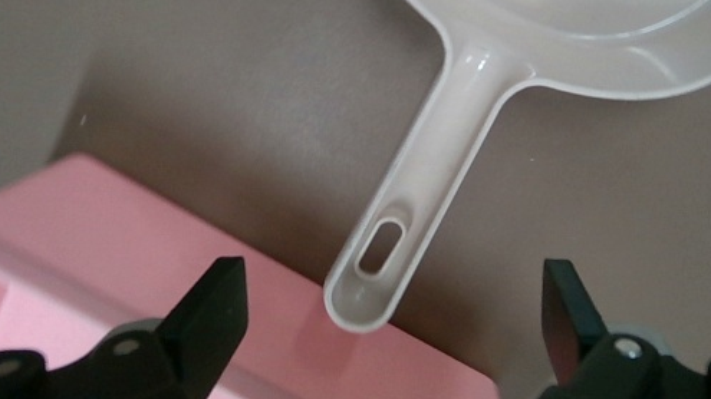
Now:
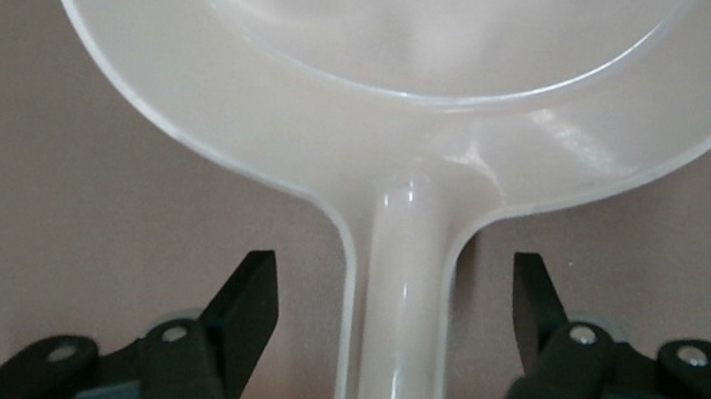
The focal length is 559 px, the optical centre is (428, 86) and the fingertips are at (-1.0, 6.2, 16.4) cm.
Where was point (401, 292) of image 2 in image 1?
[453, 114]
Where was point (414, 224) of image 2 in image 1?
[480, 73]
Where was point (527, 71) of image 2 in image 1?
[567, 17]
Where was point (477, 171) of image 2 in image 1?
[525, 62]
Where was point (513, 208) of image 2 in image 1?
[547, 87]
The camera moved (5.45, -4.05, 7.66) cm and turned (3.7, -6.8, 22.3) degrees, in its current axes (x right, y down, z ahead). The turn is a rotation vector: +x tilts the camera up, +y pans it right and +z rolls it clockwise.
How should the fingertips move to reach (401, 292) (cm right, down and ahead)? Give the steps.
In image 1: (453, 114)
Lens distortion: small
With the camera's turn undone = (453, 114) rotated by (-3.7, 6.8, -22.3) degrees = (535, 125)
Shift in y = 125 - 292 = -167 px
Pixels from centre = 125 - 86 = 39 px
Depth = (focal length * move down - pixels from centre * move ahead) / shift = (559 * (-4.05) - 39 * 7.66) / (-167) = (-2263.95 - 298.74) / (-167) = -2562.69 / (-167) = 15.3 cm
Right of the camera = (x - centre x) * depth / focal length = (401 - 428) * 15.3 / 559 = -0.7 cm
Down from the camera = (y - centre y) * depth / focal length = (292 - 86) * 15.3 / 559 = 5.6 cm
From the fingertips = (right, down, depth) - fingertips = (-0.7, 5.6, 15.3) - (-1.0, 6.2, 16.4) = (0.3, -0.6, -1.1) cm
Is that point where the fingertips would close? yes
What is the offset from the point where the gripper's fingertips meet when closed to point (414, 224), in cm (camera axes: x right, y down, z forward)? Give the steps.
In image 1: (480, 73)
Lens distortion: small
With the camera's turn undone = (480, 73) rotated by (-3.7, 6.8, -22.3) degrees = (544, 76)
Shift in y = 76 - 224 = -148 px
Pixels from centre = 76 - 86 = -10 px
Depth = (focal length * move down - pixels from centre * move ahead) / shift = (559 * (-4.05) - (-10) * 7.66) / (-148) = (-2263.95 - (-76.6)) / (-148) = -2187.35 / (-148) = 14.8 cm
Right of the camera = (x - centre x) * depth / focal length = (414 - 428) * 14.8 / 559 = -0.4 cm
Down from the camera = (y - centre y) * depth / focal length = (224 - 86) * 14.8 / 559 = 3.7 cm
From the fingertips = (right, down, depth) - fingertips = (-0.4, 3.7, 14.8) - (-1.0, 6.2, 16.4) = (0.6, -2.5, -1.6) cm
Is that point where the fingertips would close? no
